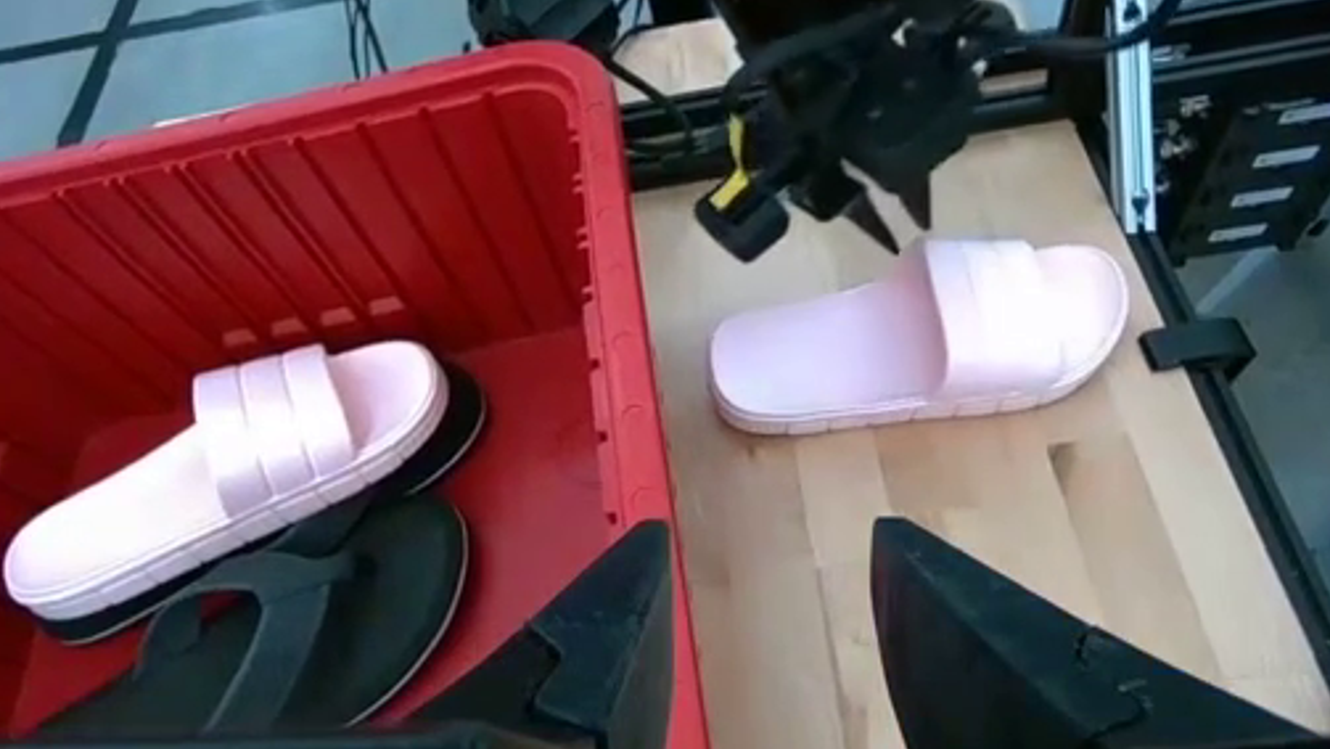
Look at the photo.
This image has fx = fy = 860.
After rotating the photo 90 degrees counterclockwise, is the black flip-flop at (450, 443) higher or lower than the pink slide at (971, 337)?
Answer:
lower
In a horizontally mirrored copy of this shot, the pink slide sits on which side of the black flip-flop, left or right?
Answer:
left
